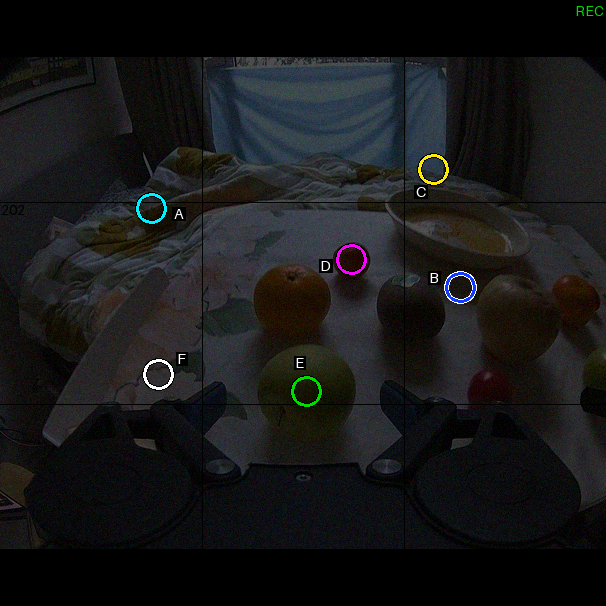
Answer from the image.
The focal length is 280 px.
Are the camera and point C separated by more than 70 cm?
yes
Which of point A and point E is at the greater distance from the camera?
Point A is deeper.
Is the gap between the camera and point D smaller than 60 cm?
yes
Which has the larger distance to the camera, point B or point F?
That's point B.
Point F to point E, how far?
13.2 cm or so.
